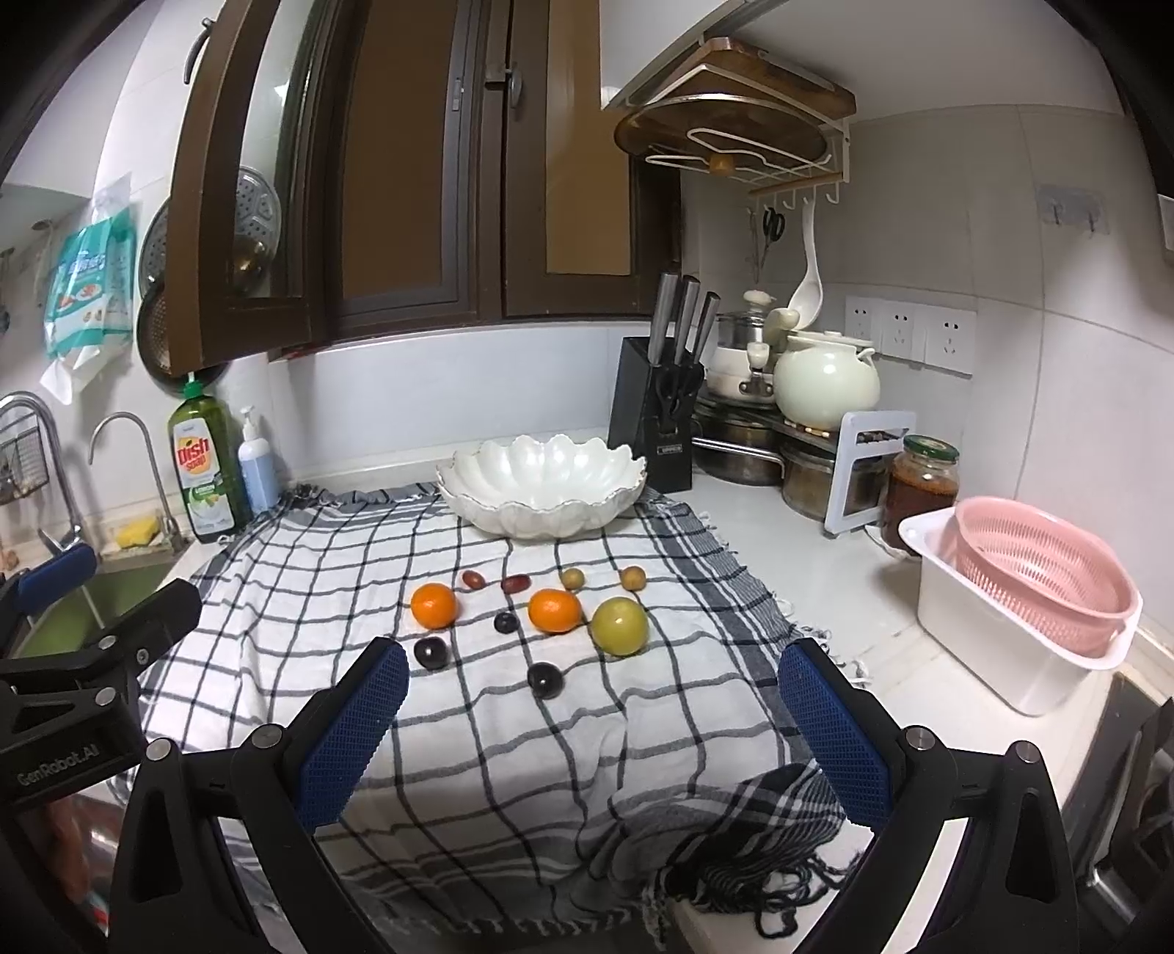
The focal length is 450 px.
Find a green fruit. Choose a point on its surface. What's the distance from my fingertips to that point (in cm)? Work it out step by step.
Where the fingertips would meet: pixel (597, 629), depth ≈ 12.9 cm
Green fruit: pixel (617, 624), depth ≈ 35.4 cm
Ahead = object depth − fingertip depth = 35.4 − 12.9 = 22.5 cm
Right of the fingertips ≈ 1.8 cm
Down from the fingertips ≈ 5.9 cm
Total distance = √(ahead² + right² + down²) = √(22.5² + 1.8² + 5.9²) = 23.3 cm
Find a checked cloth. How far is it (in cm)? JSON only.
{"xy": [670, 776], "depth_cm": 24.8}
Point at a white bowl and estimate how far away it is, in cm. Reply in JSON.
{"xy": [560, 488], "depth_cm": 69.2}
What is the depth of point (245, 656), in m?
0.315
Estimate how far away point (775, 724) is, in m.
0.281
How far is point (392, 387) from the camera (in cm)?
66.9
